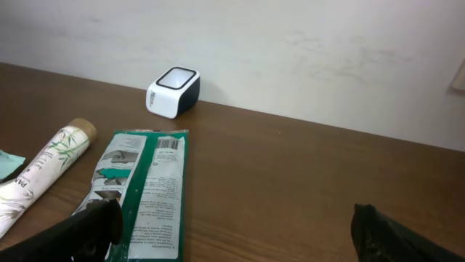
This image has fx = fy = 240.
> Along the approach direction, how far is the green packet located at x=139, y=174 past the fingertips?
(A) 0.56 m
(B) 0.34 m
(C) 0.21 m
(D) 0.92 m
C
> If the gripper were to line up with the green packet, would it shift left or right?
(A) right
(B) left
B
